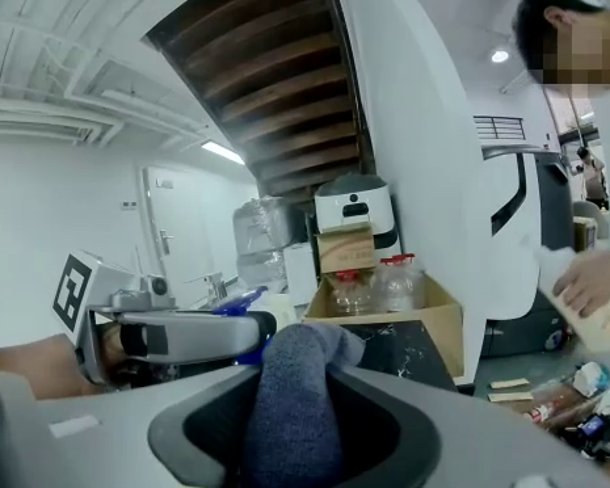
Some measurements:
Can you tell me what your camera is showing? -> A dark blue-grey cloth is at your gripper, with cardboard boxes, red-lidded clear containers and a white machine beneath a brown staircase, and a person's hand on the right.
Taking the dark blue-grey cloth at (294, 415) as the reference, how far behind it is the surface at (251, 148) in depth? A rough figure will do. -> 7 ft
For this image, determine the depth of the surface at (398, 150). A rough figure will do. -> 4 ft
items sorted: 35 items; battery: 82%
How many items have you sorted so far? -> 35 items
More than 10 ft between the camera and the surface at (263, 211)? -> no
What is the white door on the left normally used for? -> Getting in and out of a room
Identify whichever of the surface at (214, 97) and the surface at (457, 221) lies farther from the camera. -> the surface at (214, 97)
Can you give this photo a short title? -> Gripper and cloth under the stairs
